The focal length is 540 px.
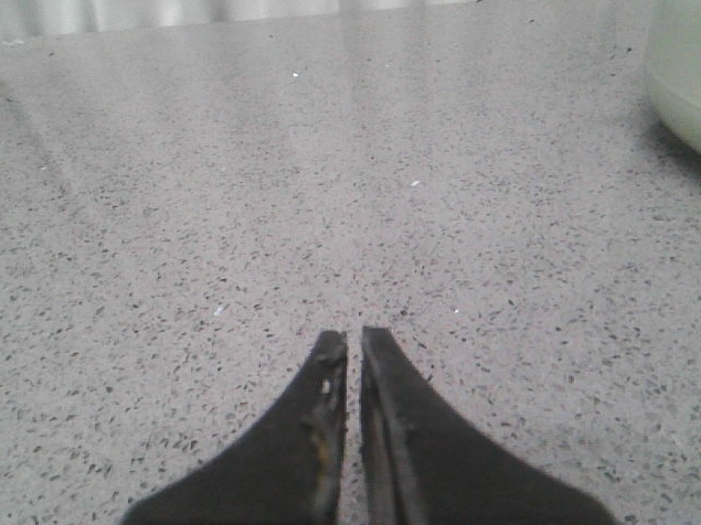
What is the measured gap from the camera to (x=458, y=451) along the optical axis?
2.69 inches

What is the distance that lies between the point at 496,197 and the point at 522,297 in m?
0.071

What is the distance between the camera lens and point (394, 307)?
19.8 centimetres

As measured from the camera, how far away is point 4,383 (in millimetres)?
184

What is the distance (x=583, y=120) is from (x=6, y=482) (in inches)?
12.40

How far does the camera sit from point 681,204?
0.235 m

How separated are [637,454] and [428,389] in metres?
0.091

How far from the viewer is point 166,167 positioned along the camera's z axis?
0.310 m

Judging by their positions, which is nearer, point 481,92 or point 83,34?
point 481,92

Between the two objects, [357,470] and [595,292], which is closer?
[357,470]

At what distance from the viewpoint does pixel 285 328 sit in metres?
0.194

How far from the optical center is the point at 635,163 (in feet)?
0.879

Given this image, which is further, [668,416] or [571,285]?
[571,285]

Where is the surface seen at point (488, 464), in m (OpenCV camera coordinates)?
(0.016, 0.023, 0.065)

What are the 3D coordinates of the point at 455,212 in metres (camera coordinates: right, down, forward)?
(0.048, -0.023, 0.246)

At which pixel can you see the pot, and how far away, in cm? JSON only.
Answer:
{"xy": [681, 74], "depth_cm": 22.8}

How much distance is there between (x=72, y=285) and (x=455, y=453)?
20.3 centimetres

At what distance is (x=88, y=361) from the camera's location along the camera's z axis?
0.189 metres
